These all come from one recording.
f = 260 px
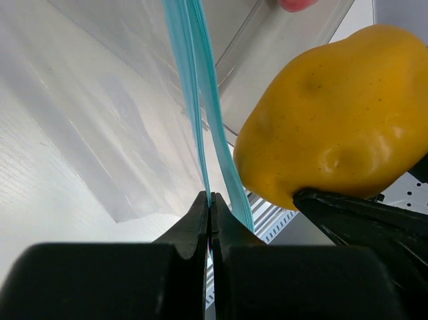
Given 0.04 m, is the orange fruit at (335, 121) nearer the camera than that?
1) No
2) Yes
1)
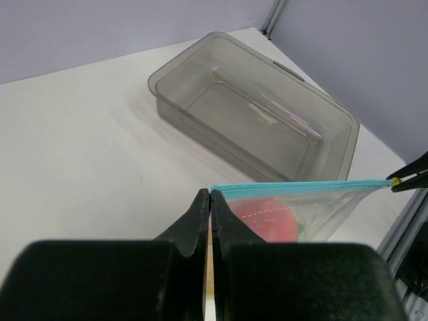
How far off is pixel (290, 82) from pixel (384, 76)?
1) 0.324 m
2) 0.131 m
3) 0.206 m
1)
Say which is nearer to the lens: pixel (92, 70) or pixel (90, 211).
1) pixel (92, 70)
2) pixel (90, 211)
2)
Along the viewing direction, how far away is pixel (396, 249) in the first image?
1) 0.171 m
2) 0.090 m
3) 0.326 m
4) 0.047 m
2)
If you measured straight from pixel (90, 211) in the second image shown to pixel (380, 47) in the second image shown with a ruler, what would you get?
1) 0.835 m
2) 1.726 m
1)
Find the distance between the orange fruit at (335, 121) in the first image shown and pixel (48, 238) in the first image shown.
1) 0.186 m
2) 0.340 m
2)
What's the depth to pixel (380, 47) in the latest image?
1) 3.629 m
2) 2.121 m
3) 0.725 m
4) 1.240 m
3)
